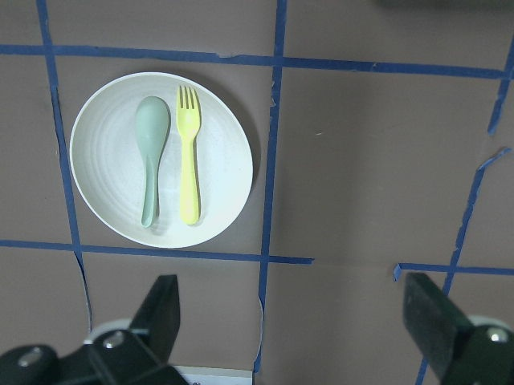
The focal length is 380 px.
The hand-frame displacement from the fingertips to the plate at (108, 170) is 7.7 inches to the left, 0.2 inches up and 10.8 inches forward.
Relative to the jaws, the side-to-side position of the fork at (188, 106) is 3.8 inches to the left.
In gripper coordinates, the vertical delta from the gripper's pointing axis to the fork is 3.0 inches up.
The estimated depth of the fork from the camera is 15.7 inches.
